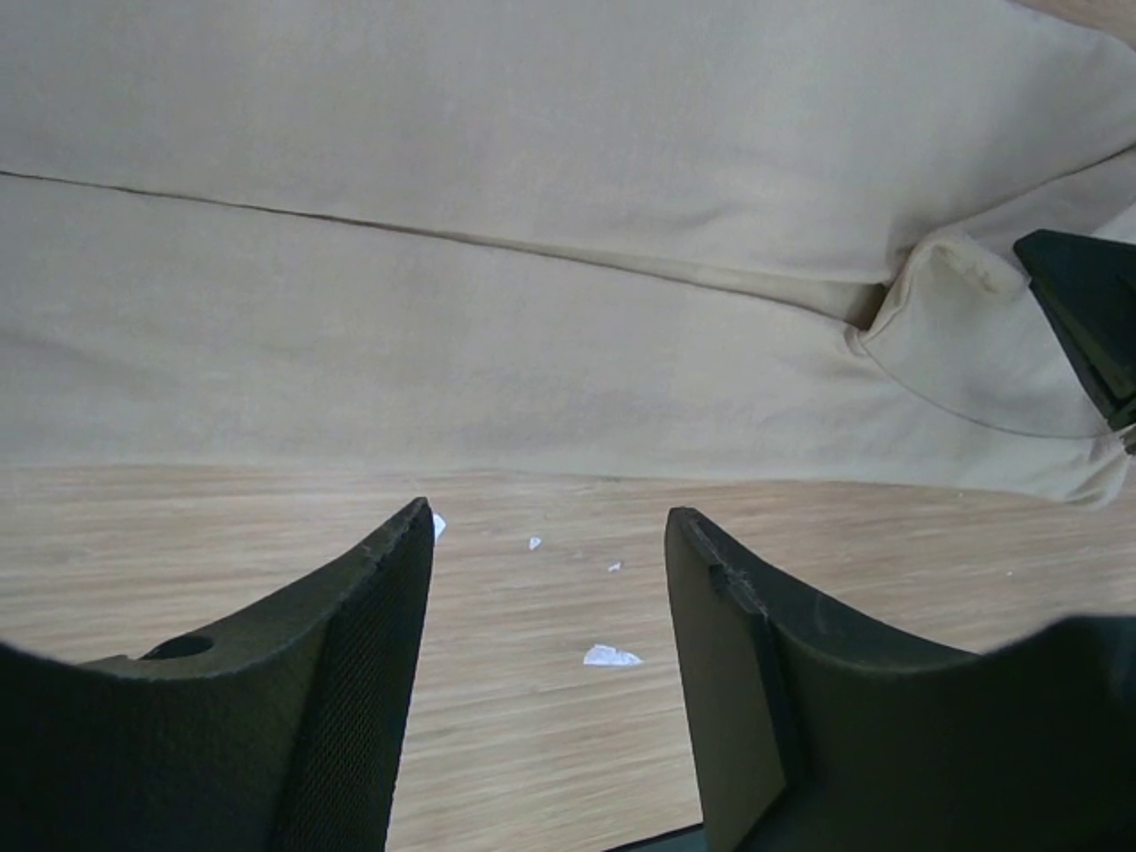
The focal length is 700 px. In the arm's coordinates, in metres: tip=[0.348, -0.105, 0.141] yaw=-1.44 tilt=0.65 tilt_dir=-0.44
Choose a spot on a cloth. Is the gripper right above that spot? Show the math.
Cloth: pixel (593, 194)
Where the gripper would land: (424, 370)
Offset right in the image ≈ 0.067 m
Offset up in the image ≈ 0.063 m
Image right, in the arm's axes = (cos(yaw), sin(yaw)) = (cos(-1.44), sin(-1.44)) = (0.130, -0.991)
Image up, in the arm's axes = (-sin(yaw), cos(yaw)) = (0.991, 0.130)
Move = offset right × image right + offset up × image up = 0.067 × (0.130, -0.991) + 0.063 × (0.991, 0.130) = (0.071, -0.058) m
Goal = tip + move = (0.348, -0.105) + (0.071, -0.058) = (0.419, -0.163) m
Length of the move = √(0.071² + (-0.058)²) = 0.092 m
Lined up (within 0.02 m)? 0.092 ≥ 0.02, so no
